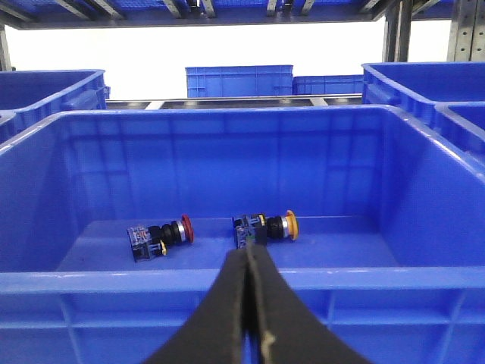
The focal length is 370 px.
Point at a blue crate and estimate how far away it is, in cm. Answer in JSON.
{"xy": [250, 80], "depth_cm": 151.1}
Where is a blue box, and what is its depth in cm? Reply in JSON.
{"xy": [384, 262], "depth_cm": 44.2}
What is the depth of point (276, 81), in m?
1.516
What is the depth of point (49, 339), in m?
0.208
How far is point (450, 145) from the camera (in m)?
0.350
